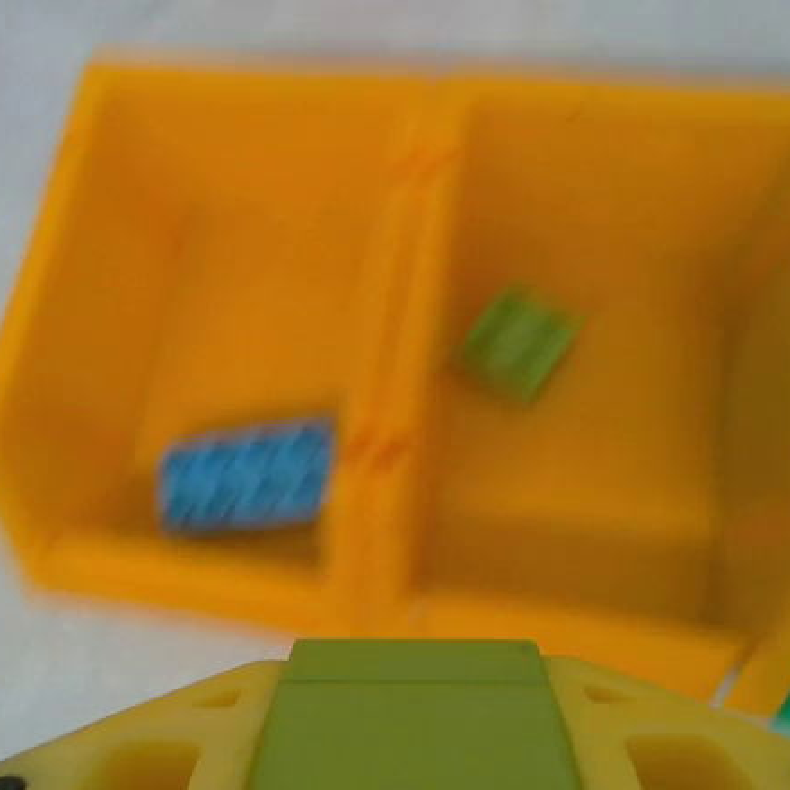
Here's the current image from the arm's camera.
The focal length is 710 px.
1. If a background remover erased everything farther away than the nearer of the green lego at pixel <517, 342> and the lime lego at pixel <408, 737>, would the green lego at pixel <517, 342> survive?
no
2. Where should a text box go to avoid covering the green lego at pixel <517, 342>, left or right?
left
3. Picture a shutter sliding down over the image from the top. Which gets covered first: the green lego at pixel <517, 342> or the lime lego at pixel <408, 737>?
the green lego
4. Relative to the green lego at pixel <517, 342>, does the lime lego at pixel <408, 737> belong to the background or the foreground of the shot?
the foreground
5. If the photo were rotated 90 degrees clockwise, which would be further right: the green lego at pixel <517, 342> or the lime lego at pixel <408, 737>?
the green lego
